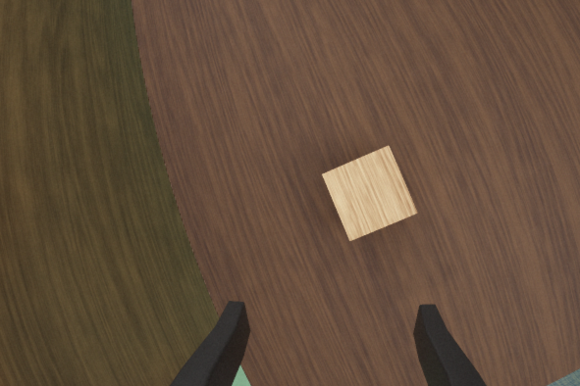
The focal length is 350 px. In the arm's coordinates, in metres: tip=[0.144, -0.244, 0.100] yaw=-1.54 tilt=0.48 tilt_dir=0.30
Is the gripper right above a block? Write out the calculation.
Block: pixel (369, 193)
Where the gripper would land: (359, 264)
Error right in the picture ≈ 0.010 m
Error up in the picture ≈ 0.058 m
Picture right, in the arm's axes = (cos(yaw), sin(yaw)) = (cos(-1.54), sin(-1.54)) = (0.031, -1.000)
Picture up, in the arm's axes = (-sin(yaw), cos(yaw)) = (1.000, 0.031)
Move = error right × picture right + error up × picture up = 0.010 × (0.031, -1.000) + 0.058 × (1.000, 0.031) = (0.058, -0.008) m
Target = tip + move = (0.144, -0.244) + (0.058, -0.008) = (0.202, -0.252) m
Distance to move = √(0.058² + (-0.008)²) = 0.059 m
Lined up (within 0.02 m)? 0.059 ≥ 0.02, so no
